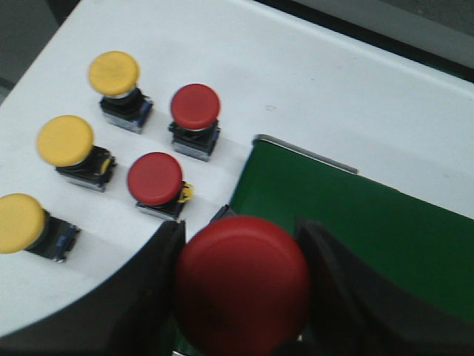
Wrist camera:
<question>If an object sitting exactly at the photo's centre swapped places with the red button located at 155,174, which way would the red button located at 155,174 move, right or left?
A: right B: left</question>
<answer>A</answer>
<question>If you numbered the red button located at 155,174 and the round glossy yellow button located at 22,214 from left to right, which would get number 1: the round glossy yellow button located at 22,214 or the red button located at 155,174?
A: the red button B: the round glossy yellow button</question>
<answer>B</answer>
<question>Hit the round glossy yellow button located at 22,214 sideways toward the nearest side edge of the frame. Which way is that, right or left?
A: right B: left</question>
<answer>B</answer>
